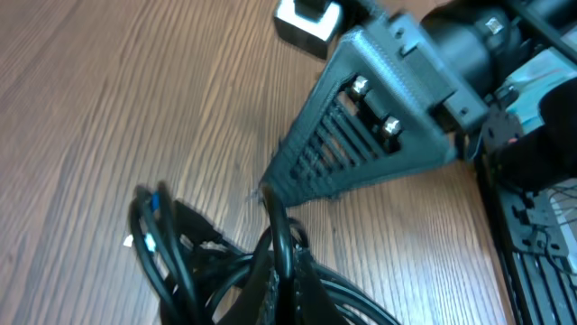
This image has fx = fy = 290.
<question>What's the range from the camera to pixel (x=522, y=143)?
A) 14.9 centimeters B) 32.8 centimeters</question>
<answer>B</answer>
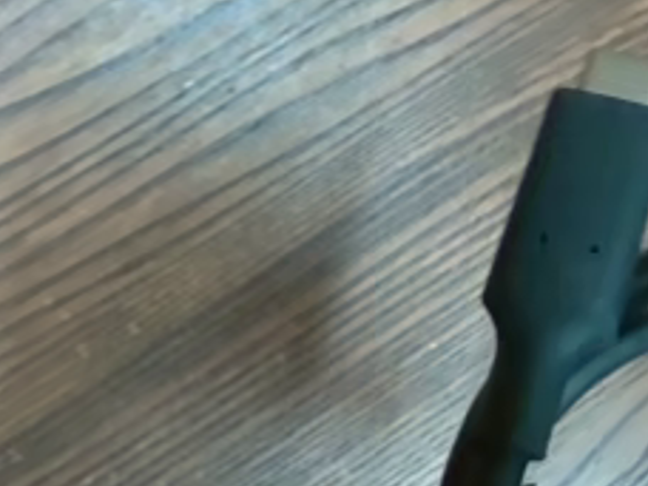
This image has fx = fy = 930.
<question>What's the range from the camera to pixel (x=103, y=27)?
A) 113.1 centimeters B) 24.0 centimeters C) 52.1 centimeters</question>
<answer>B</answer>
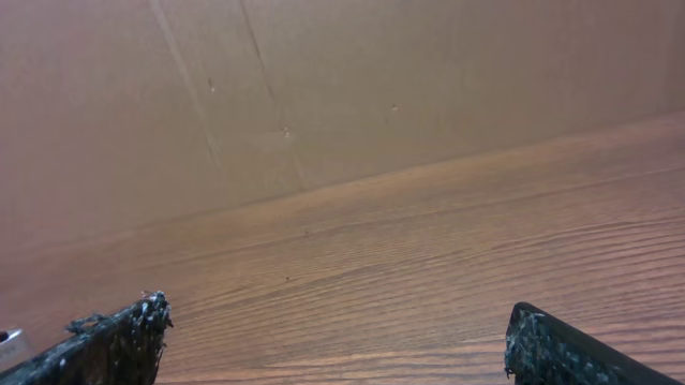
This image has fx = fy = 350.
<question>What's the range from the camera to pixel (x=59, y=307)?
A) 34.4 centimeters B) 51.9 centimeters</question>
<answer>B</answer>
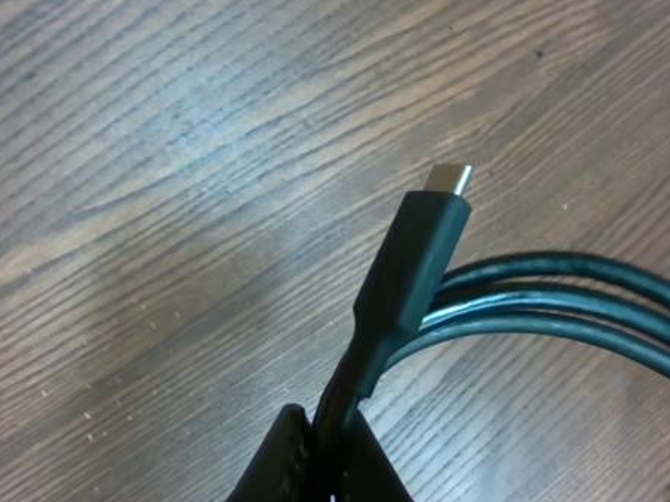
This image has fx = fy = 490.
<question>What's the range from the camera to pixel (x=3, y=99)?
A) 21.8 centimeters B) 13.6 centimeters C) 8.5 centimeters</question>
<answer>A</answer>
